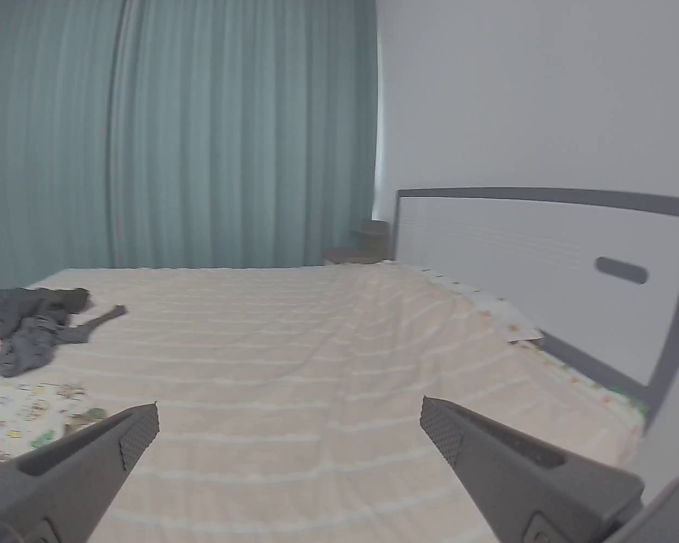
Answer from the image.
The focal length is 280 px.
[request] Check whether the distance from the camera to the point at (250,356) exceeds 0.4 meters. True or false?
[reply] True
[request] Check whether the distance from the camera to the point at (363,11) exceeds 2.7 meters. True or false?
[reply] False
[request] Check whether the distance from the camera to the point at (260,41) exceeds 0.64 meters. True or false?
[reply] True
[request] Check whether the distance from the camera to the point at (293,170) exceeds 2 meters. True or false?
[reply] False
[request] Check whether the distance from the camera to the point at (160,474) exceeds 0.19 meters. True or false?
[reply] True
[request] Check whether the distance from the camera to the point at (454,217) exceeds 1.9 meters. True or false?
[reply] False
